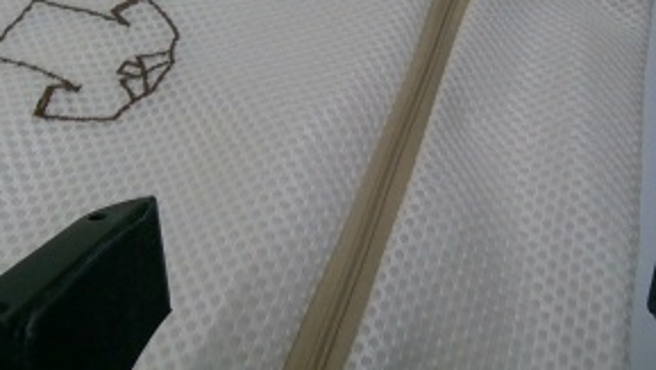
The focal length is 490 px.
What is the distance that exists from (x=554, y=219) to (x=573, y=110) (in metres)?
0.050

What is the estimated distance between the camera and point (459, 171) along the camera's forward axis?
6.44 inches

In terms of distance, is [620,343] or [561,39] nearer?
[620,343]

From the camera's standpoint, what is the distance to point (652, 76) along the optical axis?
19.1 cm

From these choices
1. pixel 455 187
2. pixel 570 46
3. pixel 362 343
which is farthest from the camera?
pixel 570 46

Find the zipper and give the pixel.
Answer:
(375,216)

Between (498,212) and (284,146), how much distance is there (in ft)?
0.241

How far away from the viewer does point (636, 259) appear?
0.148m

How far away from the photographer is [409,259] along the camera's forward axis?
0.146 m

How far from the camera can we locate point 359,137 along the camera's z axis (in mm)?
169

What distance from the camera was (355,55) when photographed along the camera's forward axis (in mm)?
189

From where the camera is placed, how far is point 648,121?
0.178m

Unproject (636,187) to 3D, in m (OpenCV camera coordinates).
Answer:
(0.106, 0.001, 0.163)

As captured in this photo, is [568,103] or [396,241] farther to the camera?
[568,103]

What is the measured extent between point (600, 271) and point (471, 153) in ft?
0.183

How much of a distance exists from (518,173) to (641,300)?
0.054 m

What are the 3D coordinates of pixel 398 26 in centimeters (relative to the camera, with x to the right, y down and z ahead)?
(2.8, -6.3, 19.8)

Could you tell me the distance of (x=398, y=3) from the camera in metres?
0.205
